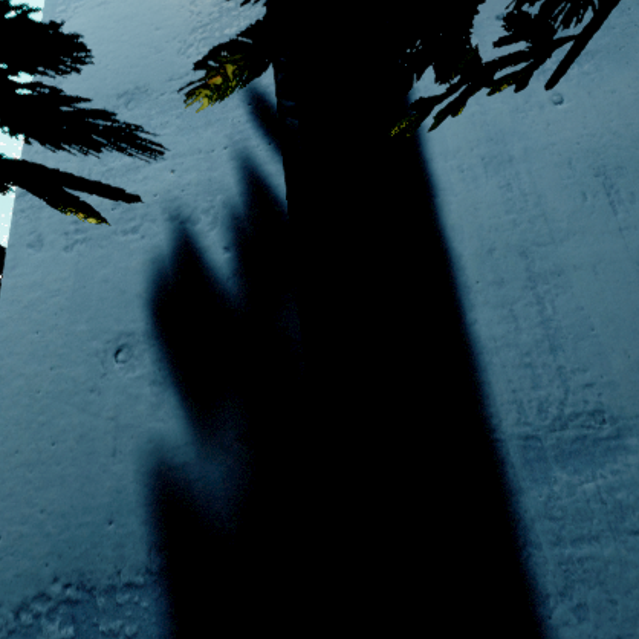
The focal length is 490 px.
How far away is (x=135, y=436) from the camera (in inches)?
48.2

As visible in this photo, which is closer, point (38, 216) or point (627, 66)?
point (38, 216)

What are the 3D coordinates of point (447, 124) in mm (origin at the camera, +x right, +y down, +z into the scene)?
(502, -773, 1881)

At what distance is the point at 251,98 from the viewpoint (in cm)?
148

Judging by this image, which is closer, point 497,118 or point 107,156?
point 107,156

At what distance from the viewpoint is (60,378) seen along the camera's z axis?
132 centimetres

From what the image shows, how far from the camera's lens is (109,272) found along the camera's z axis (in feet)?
4.57

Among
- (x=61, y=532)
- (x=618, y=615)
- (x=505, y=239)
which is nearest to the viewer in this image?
(x=61, y=532)

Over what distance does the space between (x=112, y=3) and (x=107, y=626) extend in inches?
78.9

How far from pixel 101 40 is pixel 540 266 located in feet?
5.76

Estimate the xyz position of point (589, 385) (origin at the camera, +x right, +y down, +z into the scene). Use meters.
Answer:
(0.82, 0.20, 1.50)

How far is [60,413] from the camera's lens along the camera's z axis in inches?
50.7

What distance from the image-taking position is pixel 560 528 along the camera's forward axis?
141 cm

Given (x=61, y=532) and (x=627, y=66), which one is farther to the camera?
(x=627, y=66)

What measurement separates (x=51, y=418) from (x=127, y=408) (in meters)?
0.22

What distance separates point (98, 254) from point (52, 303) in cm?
19

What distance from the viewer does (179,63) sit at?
160cm

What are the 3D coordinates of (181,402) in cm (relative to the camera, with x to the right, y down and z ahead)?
(-34, 20, 123)

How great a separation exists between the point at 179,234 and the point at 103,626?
0.95 m

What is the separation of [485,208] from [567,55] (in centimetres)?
58

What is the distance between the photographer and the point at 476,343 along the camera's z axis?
1609 mm

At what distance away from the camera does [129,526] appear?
116cm

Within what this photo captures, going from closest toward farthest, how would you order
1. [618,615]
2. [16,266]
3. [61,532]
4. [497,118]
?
1. [61,532]
2. [618,615]
3. [16,266]
4. [497,118]
